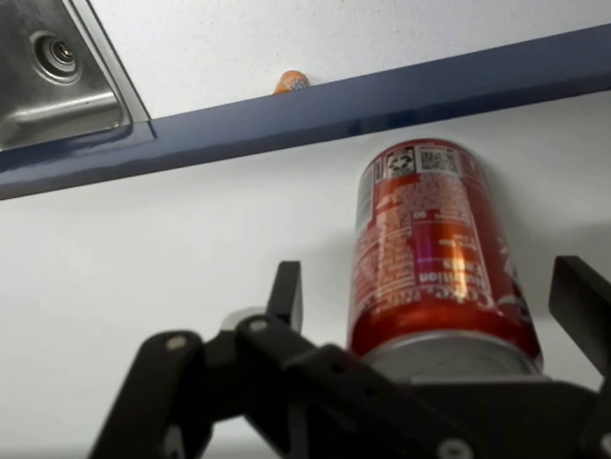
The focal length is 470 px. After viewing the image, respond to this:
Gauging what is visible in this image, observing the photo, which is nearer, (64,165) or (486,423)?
(486,423)

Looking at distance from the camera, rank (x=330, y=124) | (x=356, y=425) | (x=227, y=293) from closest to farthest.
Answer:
(x=356, y=425) → (x=330, y=124) → (x=227, y=293)

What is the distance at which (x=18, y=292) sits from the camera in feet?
0.937

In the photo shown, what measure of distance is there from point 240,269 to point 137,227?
0.183ft

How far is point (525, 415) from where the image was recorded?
8.5 centimetres

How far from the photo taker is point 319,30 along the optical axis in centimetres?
79.8

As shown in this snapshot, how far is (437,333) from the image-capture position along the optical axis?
0.409 ft

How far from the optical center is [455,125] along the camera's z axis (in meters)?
0.189

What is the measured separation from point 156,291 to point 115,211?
2.13 inches

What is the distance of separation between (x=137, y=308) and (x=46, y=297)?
0.055 metres

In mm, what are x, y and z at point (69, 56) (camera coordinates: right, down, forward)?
(-473, -348, 975)

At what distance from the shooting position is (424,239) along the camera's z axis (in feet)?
0.488

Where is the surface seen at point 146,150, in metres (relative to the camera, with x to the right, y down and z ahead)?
(-0.081, -0.041, 0.245)

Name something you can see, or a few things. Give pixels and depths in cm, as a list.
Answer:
- can [430, 249]: 14.5 cm

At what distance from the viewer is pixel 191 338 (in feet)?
0.371

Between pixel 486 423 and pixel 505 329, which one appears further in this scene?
pixel 505 329

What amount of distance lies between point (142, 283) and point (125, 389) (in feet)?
0.584

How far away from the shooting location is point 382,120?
20.0cm
